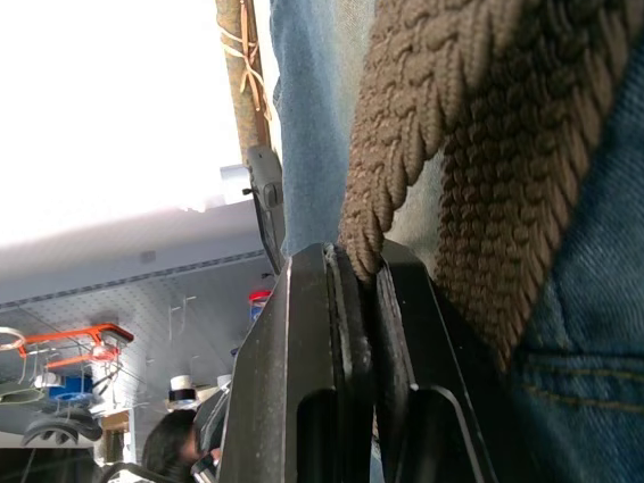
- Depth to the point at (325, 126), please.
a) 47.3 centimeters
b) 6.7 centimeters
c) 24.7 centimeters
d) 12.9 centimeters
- c) 24.7 centimeters
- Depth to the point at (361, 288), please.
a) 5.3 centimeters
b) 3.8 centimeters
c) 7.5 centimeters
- c) 7.5 centimeters
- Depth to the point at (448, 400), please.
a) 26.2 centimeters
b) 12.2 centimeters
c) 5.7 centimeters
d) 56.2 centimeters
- c) 5.7 centimeters
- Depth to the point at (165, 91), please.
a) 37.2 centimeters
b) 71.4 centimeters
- b) 71.4 centimeters
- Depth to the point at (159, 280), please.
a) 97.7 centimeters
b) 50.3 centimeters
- a) 97.7 centimeters
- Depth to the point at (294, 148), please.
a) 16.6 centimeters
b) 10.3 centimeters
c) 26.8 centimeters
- c) 26.8 centimeters
